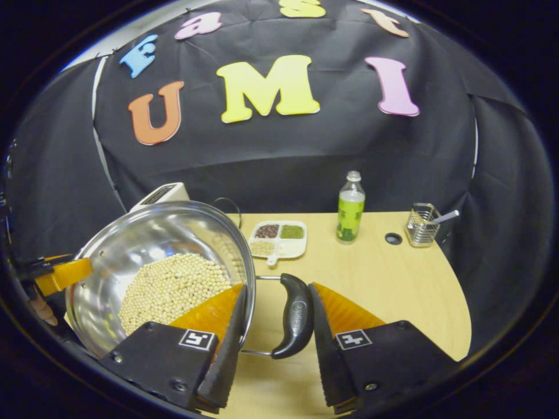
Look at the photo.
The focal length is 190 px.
Please estimate how far the wooden table at 396,279 lies from the steel pot at 134,244. Report lengths in cm. A rough figure will do. Answer: 51
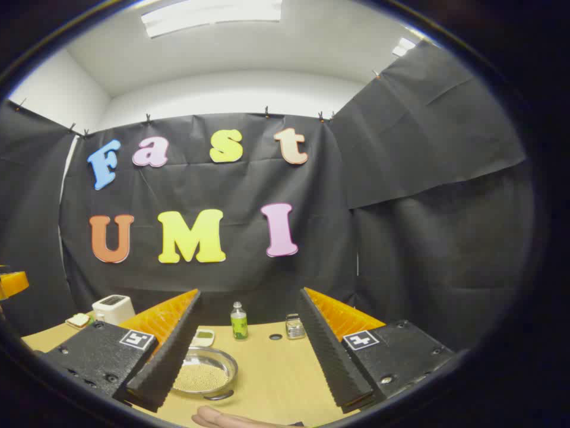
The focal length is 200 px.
Please estimate how far the small dish at 203,337 lies from the green bottle at 238,321. Report lengths in cm. A rough figure will do. Answer: 21
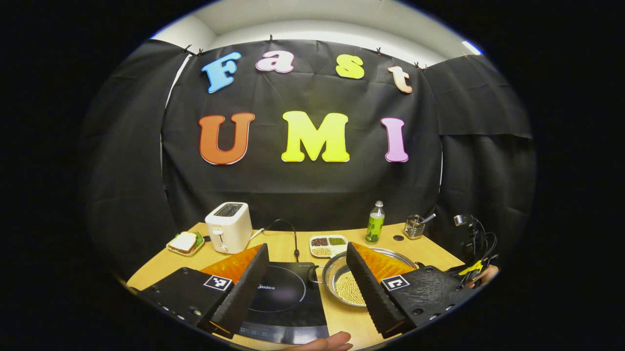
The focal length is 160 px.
Please estimate how far the toaster at 227,226 lies from the cooktop at 288,292. Report lengths in cm. A rough figure will do. Answer: 29
